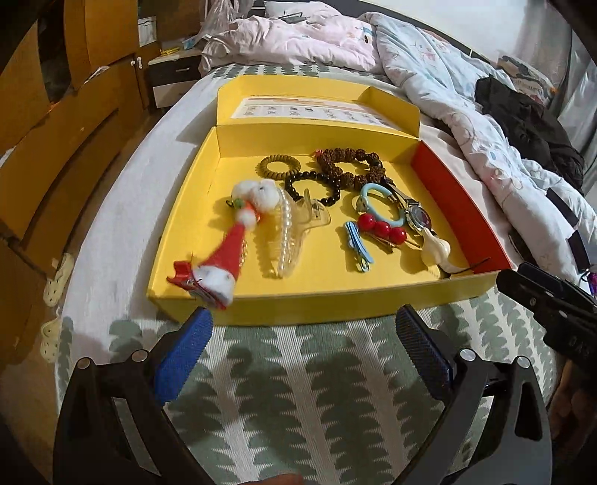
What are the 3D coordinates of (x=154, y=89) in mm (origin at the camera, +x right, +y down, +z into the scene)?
(-948, -998, 1025)

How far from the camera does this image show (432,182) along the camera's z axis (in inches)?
11.71

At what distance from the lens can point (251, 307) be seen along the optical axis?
149mm

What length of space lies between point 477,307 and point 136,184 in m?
0.47

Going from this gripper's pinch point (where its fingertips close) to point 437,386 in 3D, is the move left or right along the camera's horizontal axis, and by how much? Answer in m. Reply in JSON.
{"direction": "right", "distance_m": 0.051}

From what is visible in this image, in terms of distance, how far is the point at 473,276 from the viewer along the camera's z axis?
0.15 metres

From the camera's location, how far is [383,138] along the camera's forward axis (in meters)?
0.31

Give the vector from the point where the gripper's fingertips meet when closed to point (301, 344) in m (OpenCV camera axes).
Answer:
(0.001, 0.051, 0.052)

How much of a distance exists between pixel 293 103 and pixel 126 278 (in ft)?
1.28

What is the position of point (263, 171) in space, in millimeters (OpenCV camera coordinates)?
(-48, -93, 289)

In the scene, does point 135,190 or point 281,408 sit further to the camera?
point 135,190

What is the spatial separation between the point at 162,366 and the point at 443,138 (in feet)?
2.01

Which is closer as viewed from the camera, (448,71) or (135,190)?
(135,190)

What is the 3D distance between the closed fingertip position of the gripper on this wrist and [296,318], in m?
0.05

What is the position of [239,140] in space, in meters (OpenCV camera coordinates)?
(-0.086, -0.147, 0.299)

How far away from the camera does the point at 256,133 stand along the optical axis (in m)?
0.29

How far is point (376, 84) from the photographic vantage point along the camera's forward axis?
60.9 cm

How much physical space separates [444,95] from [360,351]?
795 mm

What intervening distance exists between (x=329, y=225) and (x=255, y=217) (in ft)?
0.26

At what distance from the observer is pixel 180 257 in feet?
0.60

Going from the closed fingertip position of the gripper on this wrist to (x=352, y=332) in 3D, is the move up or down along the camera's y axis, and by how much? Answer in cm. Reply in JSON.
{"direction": "down", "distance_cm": 4.4}

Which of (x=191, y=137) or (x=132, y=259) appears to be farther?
(x=191, y=137)

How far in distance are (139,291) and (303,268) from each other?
162 millimetres

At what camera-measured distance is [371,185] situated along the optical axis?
26.0 centimetres

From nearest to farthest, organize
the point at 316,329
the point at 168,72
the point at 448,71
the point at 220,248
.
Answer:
the point at 220,248 < the point at 316,329 < the point at 448,71 < the point at 168,72

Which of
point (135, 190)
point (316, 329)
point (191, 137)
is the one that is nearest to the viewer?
point (316, 329)

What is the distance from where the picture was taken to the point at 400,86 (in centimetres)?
61.6
